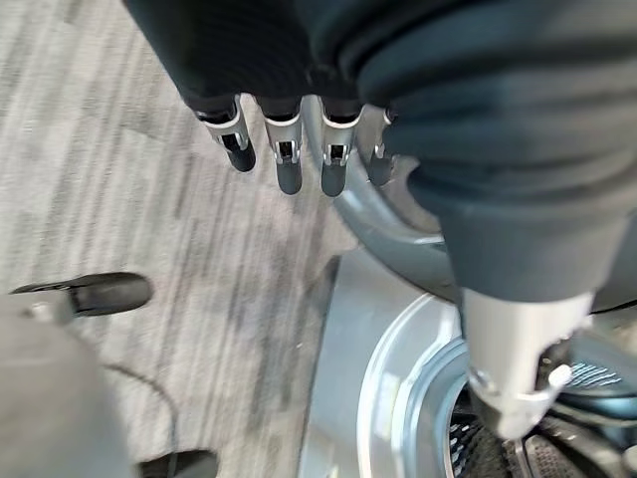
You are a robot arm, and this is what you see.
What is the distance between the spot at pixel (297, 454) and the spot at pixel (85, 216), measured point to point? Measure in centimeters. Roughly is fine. 59 centimeters
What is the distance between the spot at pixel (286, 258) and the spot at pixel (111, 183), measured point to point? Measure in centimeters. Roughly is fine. 32 centimeters
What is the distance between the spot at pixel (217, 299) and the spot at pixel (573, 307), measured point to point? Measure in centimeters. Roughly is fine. 57 centimeters
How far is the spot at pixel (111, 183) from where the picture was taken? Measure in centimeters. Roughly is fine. 51 centimeters
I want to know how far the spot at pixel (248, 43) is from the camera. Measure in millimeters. 62 millimeters
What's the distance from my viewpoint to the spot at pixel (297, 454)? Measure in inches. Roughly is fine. 25 inches
